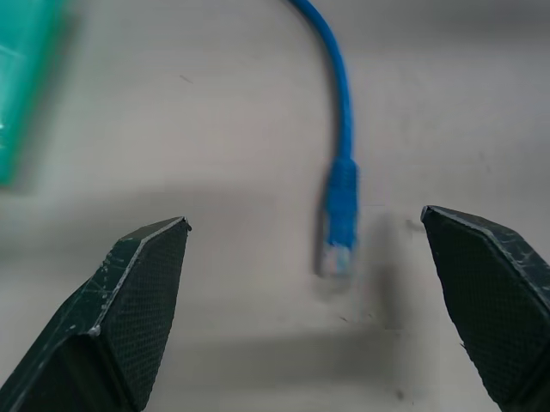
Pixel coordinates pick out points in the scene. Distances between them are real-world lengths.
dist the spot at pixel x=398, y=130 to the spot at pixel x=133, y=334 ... 102 millimeters.
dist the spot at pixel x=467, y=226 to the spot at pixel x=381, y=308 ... 39 millimeters.
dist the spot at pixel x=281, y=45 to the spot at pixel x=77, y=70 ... 79 millimeters.
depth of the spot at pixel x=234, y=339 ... 104 millimeters.
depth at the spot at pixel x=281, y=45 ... 129 millimeters.
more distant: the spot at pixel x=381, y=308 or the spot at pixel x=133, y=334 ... The spot at pixel x=381, y=308.
